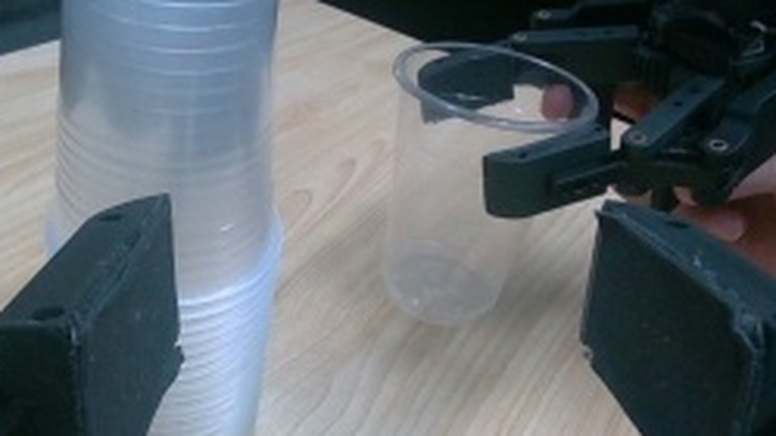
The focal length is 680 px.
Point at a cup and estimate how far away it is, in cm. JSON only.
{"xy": [459, 253], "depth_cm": 25.1}
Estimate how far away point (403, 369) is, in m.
0.298
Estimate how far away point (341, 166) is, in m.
0.426
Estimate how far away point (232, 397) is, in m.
0.222
